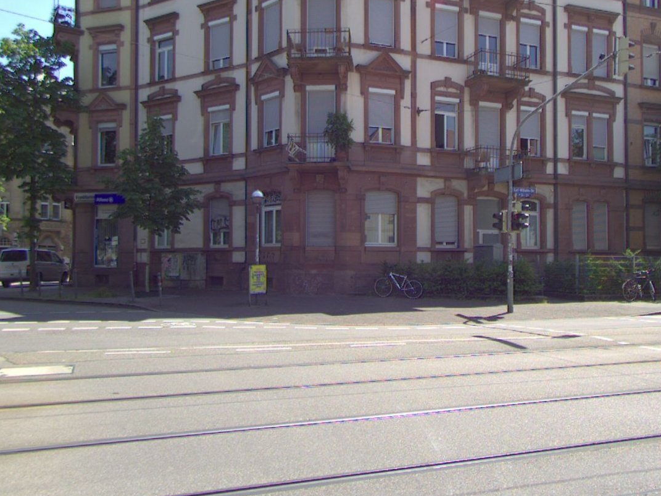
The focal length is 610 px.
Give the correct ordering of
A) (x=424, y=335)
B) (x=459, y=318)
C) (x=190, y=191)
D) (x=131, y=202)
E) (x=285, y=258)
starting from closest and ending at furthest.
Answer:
(x=424, y=335), (x=459, y=318), (x=131, y=202), (x=285, y=258), (x=190, y=191)

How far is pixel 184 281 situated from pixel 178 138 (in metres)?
6.09

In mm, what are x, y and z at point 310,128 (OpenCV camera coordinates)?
(-752, -4320, 22801)

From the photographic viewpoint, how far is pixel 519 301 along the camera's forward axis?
20349 millimetres

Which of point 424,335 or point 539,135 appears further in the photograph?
point 539,135

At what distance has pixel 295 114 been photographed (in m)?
22.8

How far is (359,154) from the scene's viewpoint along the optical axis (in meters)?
22.7

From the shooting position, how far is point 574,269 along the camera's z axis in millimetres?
21572

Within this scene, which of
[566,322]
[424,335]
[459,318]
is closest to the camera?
[424,335]

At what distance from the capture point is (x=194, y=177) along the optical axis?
26.3 meters

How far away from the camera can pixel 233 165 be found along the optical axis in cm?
2522

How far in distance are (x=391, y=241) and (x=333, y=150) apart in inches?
159

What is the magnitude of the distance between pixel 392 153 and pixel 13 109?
15.9m

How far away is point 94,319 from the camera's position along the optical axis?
16.6 meters

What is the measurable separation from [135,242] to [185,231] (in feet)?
10.2

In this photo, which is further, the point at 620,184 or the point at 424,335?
the point at 620,184

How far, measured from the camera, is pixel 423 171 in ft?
77.5

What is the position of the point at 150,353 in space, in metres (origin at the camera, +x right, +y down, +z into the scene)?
(-2.97, 1.66, 10.10)

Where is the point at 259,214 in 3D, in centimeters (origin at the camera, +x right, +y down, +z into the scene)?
(-284, -128, 2435)

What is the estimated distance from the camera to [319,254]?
22594 mm

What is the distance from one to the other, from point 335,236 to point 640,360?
14194 mm

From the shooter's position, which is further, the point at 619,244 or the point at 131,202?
the point at 619,244

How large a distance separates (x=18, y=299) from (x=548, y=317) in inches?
745
